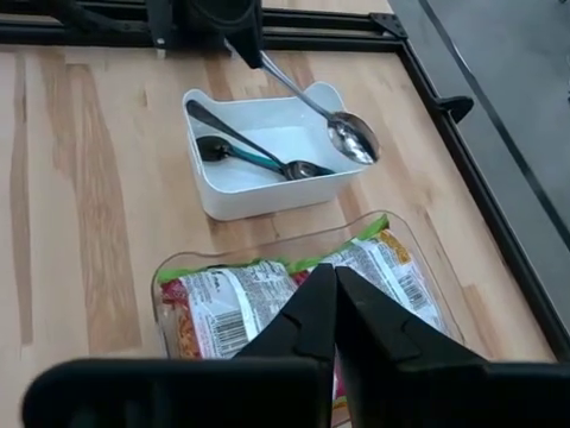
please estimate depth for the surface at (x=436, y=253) 52.0 cm
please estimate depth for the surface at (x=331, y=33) 66.3 cm
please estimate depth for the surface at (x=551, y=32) 302.7 cm
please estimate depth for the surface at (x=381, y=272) 33.1 cm
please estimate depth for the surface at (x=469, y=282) 51.2 cm
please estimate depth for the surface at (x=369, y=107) 62.2 cm
